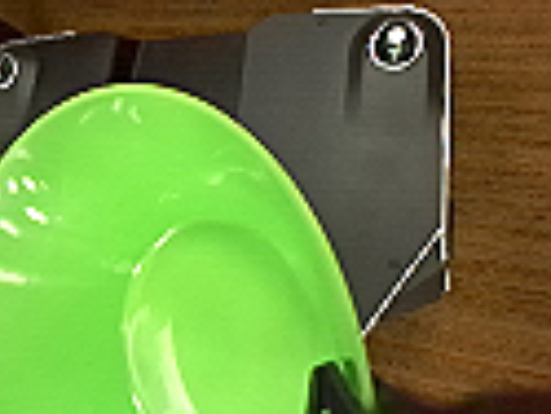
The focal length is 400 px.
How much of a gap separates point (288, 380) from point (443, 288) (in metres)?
0.327

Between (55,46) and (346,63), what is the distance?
1.379ft

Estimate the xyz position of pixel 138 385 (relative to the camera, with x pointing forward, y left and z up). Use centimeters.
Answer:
(18.1, 6.2, -8.1)

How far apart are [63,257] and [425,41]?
40.2 centimetres

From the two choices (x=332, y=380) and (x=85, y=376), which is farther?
(x=85, y=376)

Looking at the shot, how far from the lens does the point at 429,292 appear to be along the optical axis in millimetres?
419

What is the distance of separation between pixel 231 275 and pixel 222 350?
1.24 inches

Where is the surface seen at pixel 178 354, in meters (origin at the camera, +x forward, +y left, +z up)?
(0.176, 0.043, -0.065)

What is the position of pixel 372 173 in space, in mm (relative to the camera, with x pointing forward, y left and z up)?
(413, -101, 34)

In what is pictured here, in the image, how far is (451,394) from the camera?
60.4 cm

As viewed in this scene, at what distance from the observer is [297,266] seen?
141 mm

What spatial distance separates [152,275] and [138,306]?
0.052 feet

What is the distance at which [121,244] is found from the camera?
0.604 ft

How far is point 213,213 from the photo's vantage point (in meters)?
0.171

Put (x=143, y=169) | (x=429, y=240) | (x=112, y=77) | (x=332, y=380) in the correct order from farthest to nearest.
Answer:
(x=112, y=77)
(x=429, y=240)
(x=143, y=169)
(x=332, y=380)

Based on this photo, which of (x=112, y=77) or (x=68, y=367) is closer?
(x=68, y=367)

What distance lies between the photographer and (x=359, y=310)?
386mm

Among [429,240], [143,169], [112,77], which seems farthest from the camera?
[112,77]

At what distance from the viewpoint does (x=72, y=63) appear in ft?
1.828

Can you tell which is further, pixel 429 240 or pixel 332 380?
pixel 429 240

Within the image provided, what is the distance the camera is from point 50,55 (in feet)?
1.876

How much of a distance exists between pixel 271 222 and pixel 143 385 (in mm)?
99

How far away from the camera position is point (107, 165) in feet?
0.555
